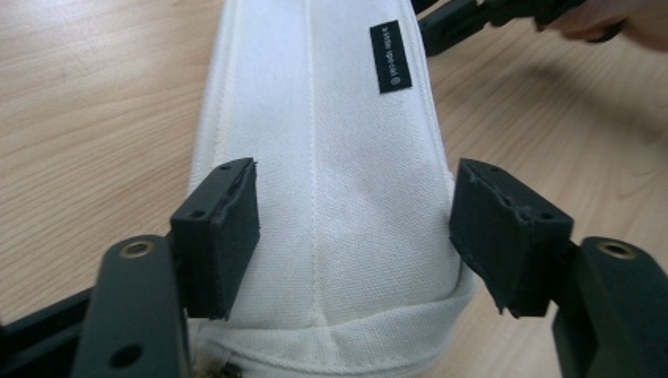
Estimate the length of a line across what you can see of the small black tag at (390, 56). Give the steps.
Physical span ≈ 1.3 cm
Edge pixels: (375, 59), (403, 54)
Span in pixels = √((403 − 375)² + (59 − 54)²) = 28 px
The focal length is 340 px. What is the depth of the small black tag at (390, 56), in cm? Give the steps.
Depth = focal length × physical span ÷ span in pixels = 340 × 1.3 ÷ 28 = 15.8 cm
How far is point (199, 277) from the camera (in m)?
0.075
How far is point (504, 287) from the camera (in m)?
0.079
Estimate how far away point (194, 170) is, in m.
0.155
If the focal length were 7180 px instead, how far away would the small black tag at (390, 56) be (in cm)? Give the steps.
Depth = focal length × physical span ÷ span in pixels = 7180 × 1.3 ÷ 28 = 333.4 cm
